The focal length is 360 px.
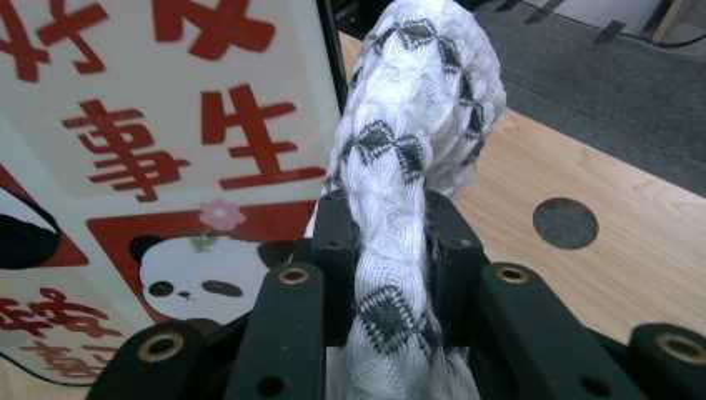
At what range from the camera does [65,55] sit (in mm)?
121

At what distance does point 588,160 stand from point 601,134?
3.082 feet

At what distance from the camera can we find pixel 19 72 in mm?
126

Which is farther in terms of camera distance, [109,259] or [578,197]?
[578,197]

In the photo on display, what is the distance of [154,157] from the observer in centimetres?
14.6

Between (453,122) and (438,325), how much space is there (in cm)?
4.7

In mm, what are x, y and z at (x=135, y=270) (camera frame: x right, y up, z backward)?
(-118, -39, -196)

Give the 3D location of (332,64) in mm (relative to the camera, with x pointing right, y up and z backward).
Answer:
(-6, 40, -107)

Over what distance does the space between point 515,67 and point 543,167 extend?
3.703 feet

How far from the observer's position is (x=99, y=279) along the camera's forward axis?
0.673 ft

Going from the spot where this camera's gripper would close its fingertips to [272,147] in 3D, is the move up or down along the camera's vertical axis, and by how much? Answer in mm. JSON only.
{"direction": "up", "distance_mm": 27}

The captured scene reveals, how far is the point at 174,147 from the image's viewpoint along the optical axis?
5.57 inches

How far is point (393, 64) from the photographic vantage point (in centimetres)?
8.3

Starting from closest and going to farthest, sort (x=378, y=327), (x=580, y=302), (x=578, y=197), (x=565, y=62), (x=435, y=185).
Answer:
(x=378, y=327) < (x=435, y=185) < (x=580, y=302) < (x=578, y=197) < (x=565, y=62)

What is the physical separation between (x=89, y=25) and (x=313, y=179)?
89mm

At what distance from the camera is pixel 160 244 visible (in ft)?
0.591

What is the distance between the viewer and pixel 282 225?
0.542ft

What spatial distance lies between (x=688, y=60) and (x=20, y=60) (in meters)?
1.641

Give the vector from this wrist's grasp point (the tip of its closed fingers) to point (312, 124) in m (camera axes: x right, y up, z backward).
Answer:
(-0.023, 0.034, -0.018)

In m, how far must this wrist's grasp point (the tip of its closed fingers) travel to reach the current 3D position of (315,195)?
0.047

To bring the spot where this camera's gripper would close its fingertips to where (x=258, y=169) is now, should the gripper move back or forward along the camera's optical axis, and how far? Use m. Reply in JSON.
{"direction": "forward", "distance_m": 0.033}

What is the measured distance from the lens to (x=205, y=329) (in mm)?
229

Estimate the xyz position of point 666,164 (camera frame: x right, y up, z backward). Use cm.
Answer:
(87.8, 9.9, -100.0)

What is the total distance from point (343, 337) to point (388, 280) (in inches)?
0.67

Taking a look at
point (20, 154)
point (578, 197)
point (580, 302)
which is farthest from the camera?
point (578, 197)

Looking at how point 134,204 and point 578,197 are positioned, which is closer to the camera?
point 134,204
